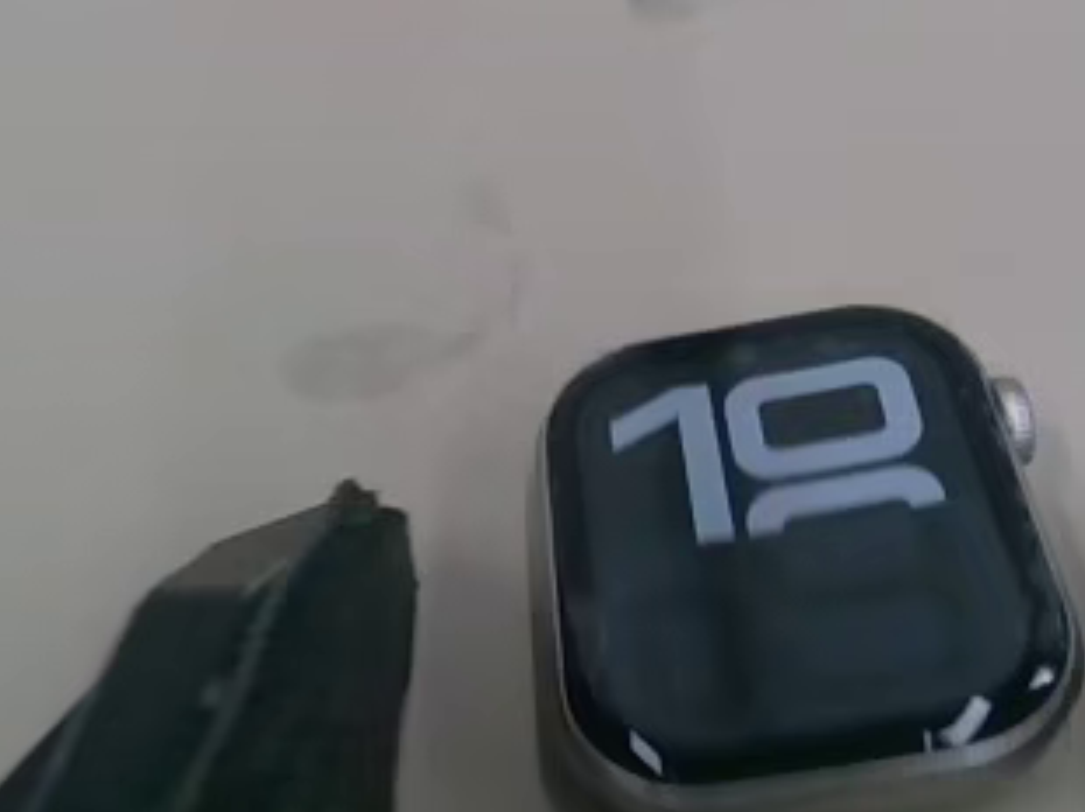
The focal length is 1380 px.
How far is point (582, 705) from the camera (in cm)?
8.6
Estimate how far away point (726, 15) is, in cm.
13.4
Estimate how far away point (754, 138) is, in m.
0.124
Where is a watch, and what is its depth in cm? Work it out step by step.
Pixel: (806, 617)
Opposite edges: (535, 620), (1037, 525)
Size in the image = sqrt((1037 - 535)^2 + (620 - 525)^2) = 511 px
True size ≈ 3.4 cm
Distance from the camera = focal length * true size / size in the image = 1380 * 3.4 / 511 = 9.2 cm
